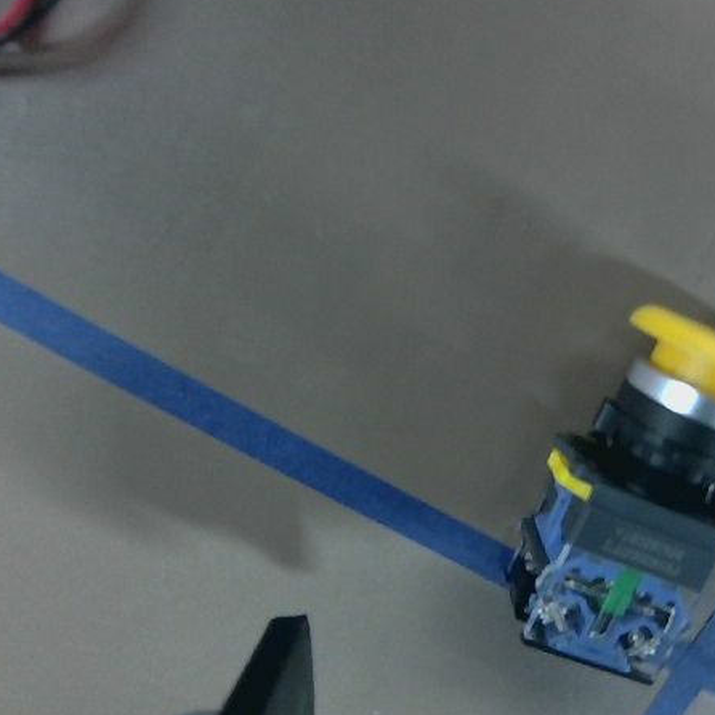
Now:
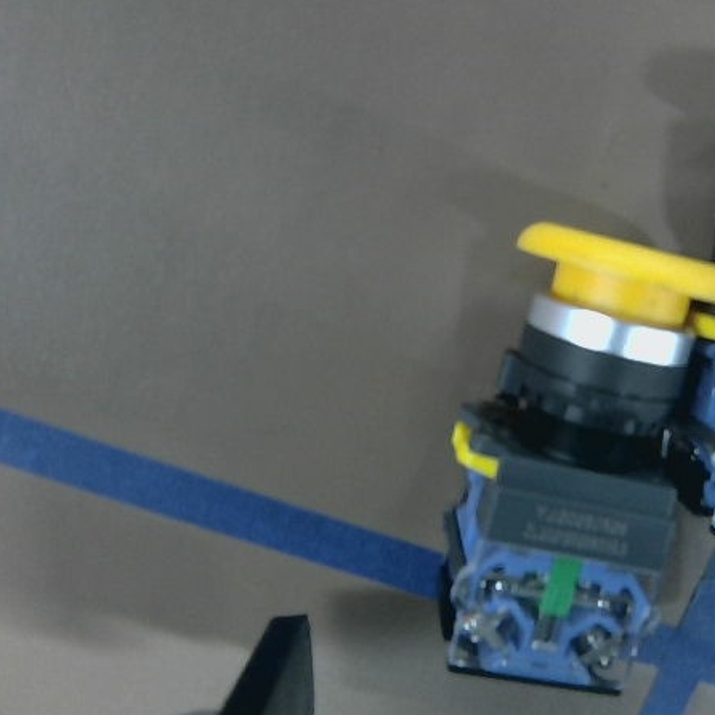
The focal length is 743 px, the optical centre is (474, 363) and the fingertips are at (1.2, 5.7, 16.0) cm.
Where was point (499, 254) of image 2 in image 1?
[606, 318]
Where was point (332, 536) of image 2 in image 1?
[429, 521]
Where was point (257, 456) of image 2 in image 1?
[382, 447]
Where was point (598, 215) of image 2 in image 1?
[693, 302]
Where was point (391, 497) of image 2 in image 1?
[482, 497]
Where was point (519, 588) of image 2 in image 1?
[587, 588]
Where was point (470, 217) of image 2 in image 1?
[589, 286]
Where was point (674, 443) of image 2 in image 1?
out of view
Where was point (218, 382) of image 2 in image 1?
[363, 385]
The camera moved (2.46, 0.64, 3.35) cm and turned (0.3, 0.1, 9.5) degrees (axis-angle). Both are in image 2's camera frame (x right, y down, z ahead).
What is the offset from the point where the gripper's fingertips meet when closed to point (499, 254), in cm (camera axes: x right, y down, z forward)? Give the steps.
Match in image 1: (606, 318)
Lens distortion: small
Corrected for the turn = (606, 318) rotated by (-0.3, -0.1, -9.5) degrees = (596, 301)
Shift in x = 596 - 499 = 97 px
Pixels from centre = 596 - 474 = 122 px
Depth = (focal length * move right - pixels from centre * move ahead) / shift = (743 * 2.46 - 122 * 3.35) / 97 = (1827.78 - 408.7) / 97 = 1419.08 / 97 = 14.6 cm
Right of the camera = (x - centre x) * depth / focal length = (499 - 474) * 14.6 / 743 = 0.5 cm
Down from the camera = (y - centre y) * depth / focal length = (254 - 363) * 14.6 / 743 = -2.1 cm
From the fingertips = (right, down, depth) - fingertips = (0.5, -2.1, 14.6) - (1.2, 5.7, 16.0) = (-0.7, -7.8, -1.4) cm
Between the fingers? no
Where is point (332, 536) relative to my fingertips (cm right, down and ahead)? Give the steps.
Match in image 1: (429, 521)
Lens distortion: small
Corrected for the turn = (429, 521) rotated by (-0.3, -0.1, -9.5) degrees = (455, 530)
Shift in x = 455 - 332 = 123 px
Pixels from centre = 455 - 474 = -19 px
Depth = (focal length * move right - pixels from centre * move ahead) / shift = (743 * 2.46 - (-19) * 3.35) / 123 = (1827.78 - (-63.65)) / 123 = 1891.43 / 123 = 15.4 cm
Right of the camera = (x - centre x) * depth / focal length = (332 - 474) * 15.4 / 743 = -2.9 cm
Down from the camera = (y - centre y) * depth / focal length = (536 - 363) * 15.4 / 743 = 3.6 cm
From the fingertips = (right, down, depth) - fingertips = (-2.9, 3.6, 15.4) - (1.2, 5.7, 16.0) = (-4.1, -2.1, -0.6) cm
Between the fingers? no
